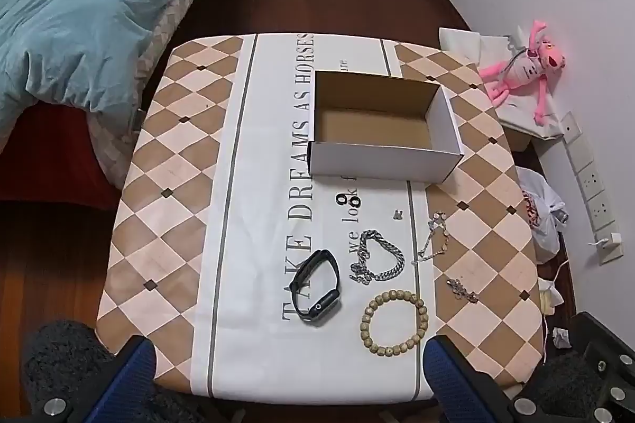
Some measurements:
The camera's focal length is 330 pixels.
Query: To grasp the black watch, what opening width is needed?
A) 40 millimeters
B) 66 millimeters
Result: B
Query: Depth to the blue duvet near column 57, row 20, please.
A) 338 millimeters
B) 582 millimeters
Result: A
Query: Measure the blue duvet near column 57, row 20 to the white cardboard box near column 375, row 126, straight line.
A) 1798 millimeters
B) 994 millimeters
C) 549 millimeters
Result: C
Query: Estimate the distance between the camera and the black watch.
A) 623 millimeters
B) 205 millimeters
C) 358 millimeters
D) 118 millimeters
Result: C
